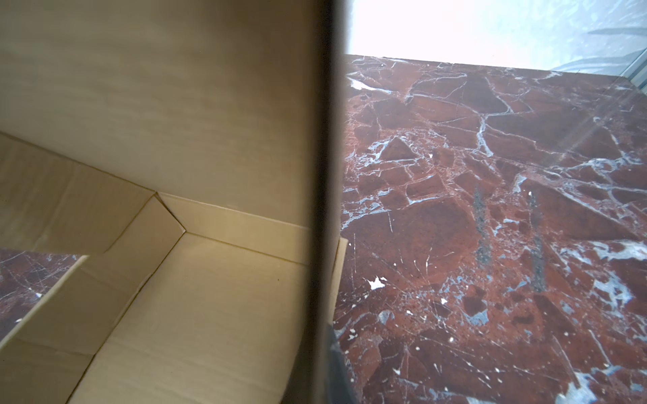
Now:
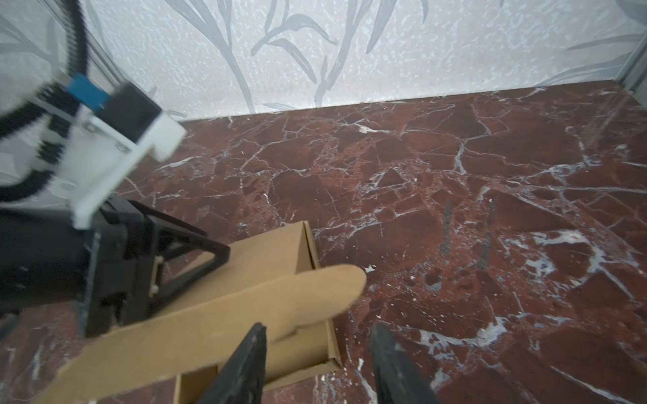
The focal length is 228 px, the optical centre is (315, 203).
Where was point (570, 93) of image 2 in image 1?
[586, 83]
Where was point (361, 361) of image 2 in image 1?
out of view
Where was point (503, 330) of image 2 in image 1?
[592, 397]
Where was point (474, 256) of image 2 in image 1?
[525, 271]
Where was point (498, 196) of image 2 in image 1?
[539, 188]
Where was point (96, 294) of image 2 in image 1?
moved
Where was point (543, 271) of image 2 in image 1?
[618, 298]
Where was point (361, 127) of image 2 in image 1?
[353, 82]
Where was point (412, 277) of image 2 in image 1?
[444, 300]
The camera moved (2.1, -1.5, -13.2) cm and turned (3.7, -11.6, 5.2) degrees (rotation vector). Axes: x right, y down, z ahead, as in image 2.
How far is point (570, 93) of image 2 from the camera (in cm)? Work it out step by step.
Same point in image 1: (586, 83)
Lens distortion: small, but non-square pixels can throw off triangulation
Depth ~ 41.9 cm
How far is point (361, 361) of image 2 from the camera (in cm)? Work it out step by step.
Same point in image 1: out of view, so can't triangulate
Depth ~ 24.0 cm
